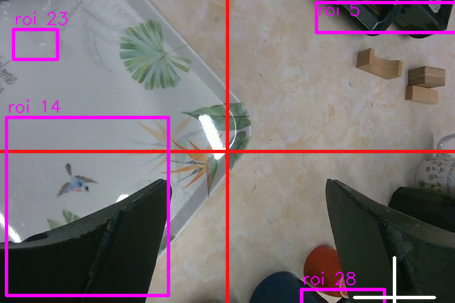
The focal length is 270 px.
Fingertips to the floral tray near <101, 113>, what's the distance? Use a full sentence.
The floral tray near <101, 113> is located 191 millimetres from the end effector's fingertips.
